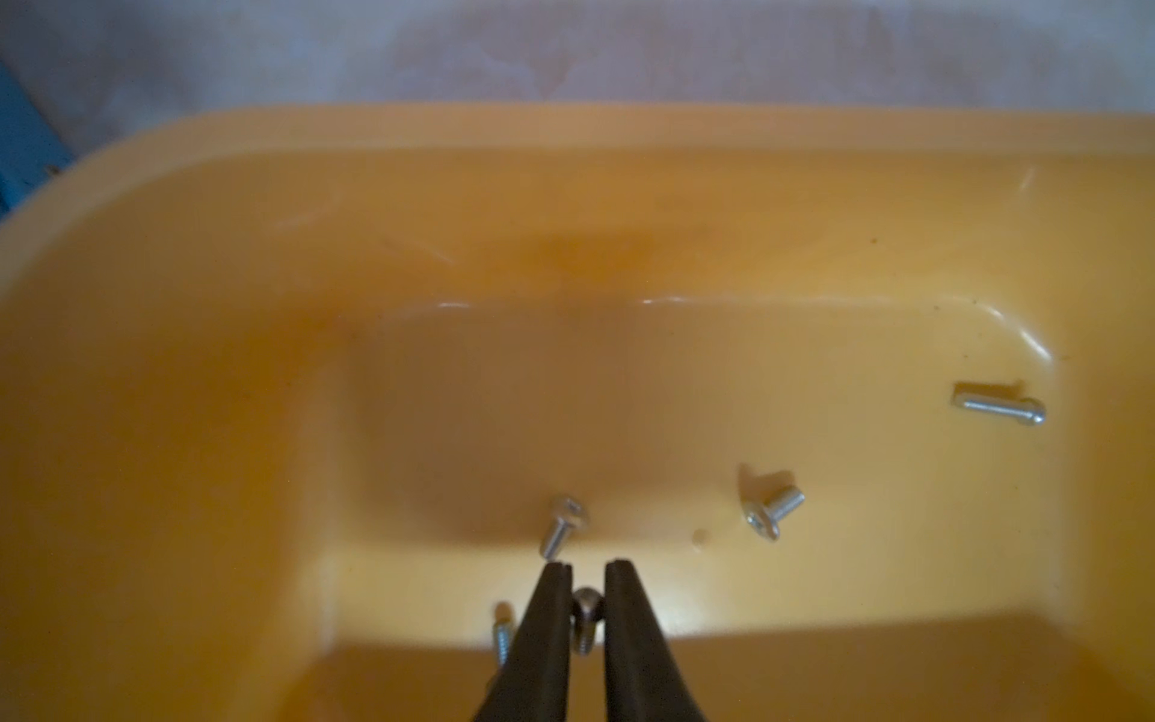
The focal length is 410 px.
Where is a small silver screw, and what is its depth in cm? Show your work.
Pixel: (764, 515)
Edge pixels: (755, 530), (782, 489)
Size in pixels = √((782 - 755)² + (530 - 489)²) = 49 px
Actual size ≈ 1.3 cm
Distance = focal length · actual size / size in pixels = 410 · 1.3 / 49 = 10.9 cm
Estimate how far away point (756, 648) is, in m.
0.118
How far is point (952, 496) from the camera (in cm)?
12.1
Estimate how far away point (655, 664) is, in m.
0.064
